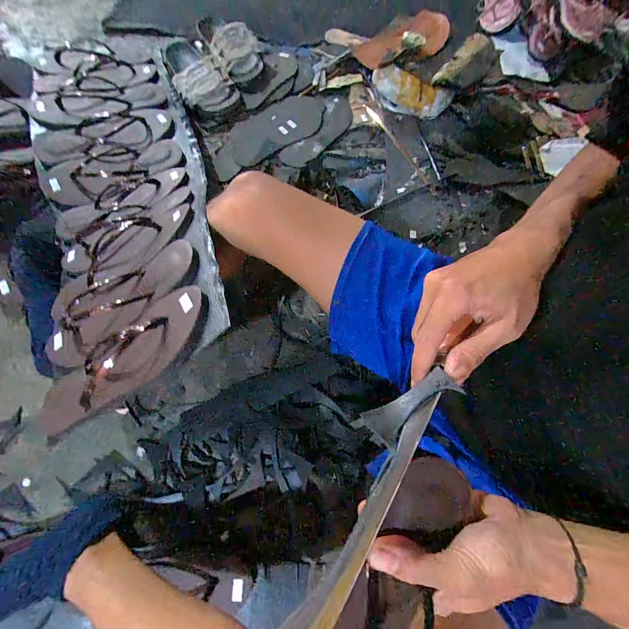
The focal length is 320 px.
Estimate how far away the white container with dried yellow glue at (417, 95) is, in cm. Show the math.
Edge pixels: (371, 75), (446, 108)
True span ~ 19.3 cm
Span in the image = sqrt((446 - 371)**2 + (108 - 75)**2) = 82 px
Distance from the camera = focal length * true span / span in the image = 320 * 19.3 / 82 = 75.3 cm
